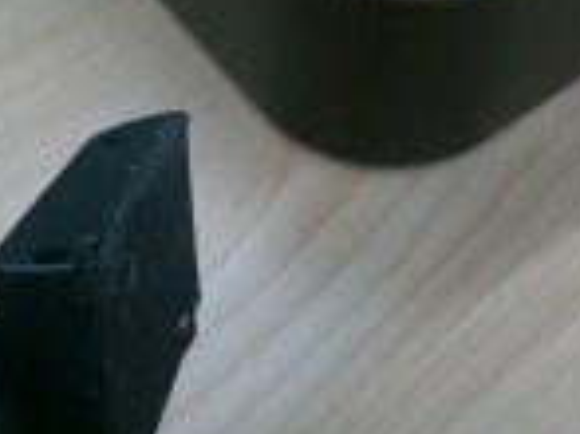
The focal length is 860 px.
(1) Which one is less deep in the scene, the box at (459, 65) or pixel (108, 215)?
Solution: Pixel (108, 215).
